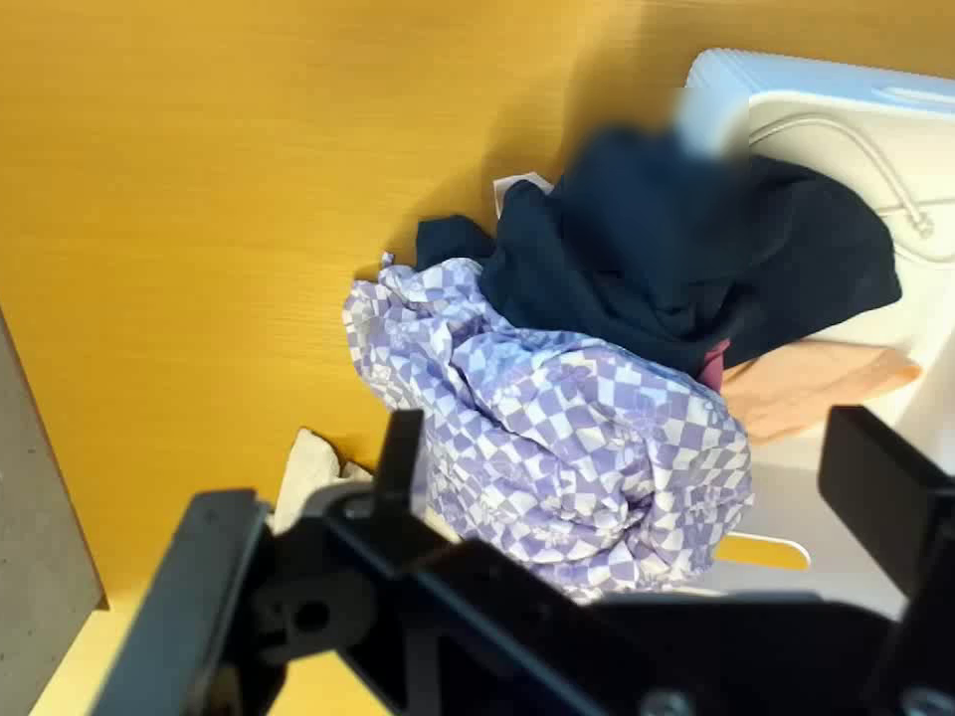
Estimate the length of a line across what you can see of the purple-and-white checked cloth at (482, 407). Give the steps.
Actual span ~ 34.4 cm
Opposite edges: (347, 336), (723, 535)
Span in the image = sqrt((723 - 347)**2 + (535 - 336)**2) = 425 px
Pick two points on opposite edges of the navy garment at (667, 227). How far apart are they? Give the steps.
Actual span ~ 12.2 cm
Opposite edges: (636, 353), (686, 154)
Span in the image = sqrt((686 - 636)**2 + (353 - 154)**2) = 205 px
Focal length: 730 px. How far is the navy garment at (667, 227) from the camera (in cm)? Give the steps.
Distance = focal length * actual span / span in the image = 730 * 12.2 / 205 = 43.4 cm
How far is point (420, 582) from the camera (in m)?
0.09
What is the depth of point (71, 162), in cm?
58.9
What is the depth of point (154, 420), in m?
0.74
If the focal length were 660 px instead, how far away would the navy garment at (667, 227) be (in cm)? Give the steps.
Distance = focal length * actual span / span in the image = 660 * 12.2 / 205 = 39.3 cm
